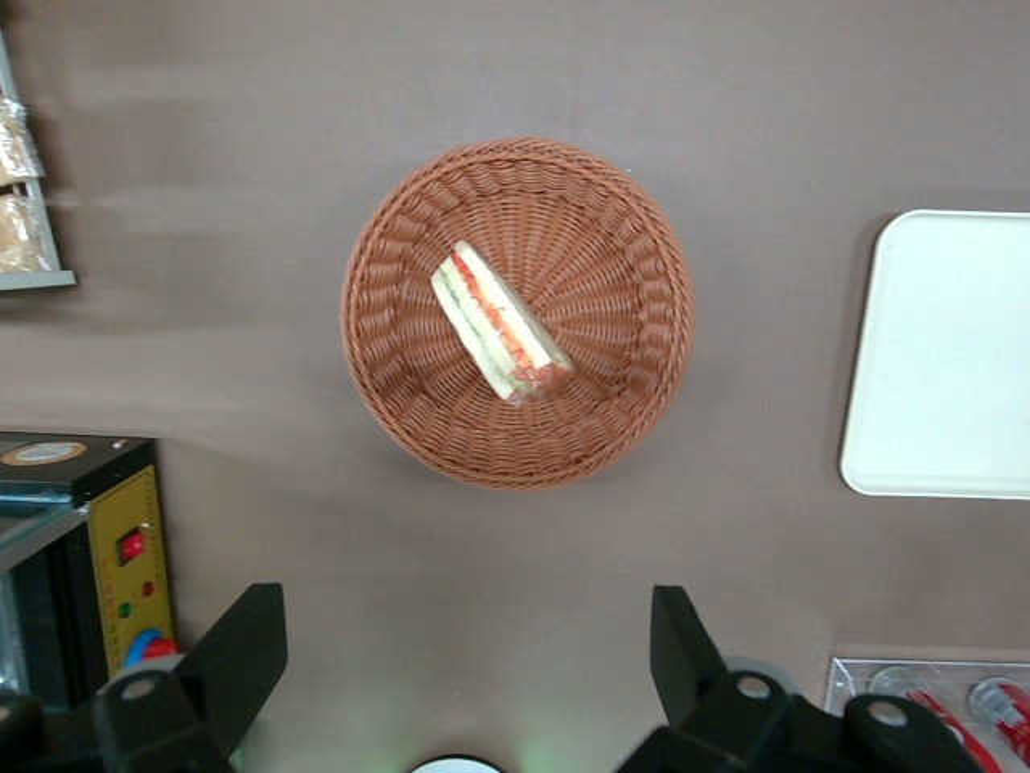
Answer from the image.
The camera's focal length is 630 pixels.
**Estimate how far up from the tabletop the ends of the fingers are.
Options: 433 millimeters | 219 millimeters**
433 millimeters

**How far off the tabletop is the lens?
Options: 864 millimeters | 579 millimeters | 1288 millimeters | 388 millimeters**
579 millimeters

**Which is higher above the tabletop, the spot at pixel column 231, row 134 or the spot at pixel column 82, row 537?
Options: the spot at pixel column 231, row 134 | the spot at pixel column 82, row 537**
the spot at pixel column 82, row 537

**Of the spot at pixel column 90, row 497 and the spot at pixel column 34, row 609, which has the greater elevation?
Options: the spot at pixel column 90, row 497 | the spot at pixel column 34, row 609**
the spot at pixel column 34, row 609

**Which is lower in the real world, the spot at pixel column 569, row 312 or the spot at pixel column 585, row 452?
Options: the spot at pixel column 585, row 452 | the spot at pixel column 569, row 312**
the spot at pixel column 569, row 312

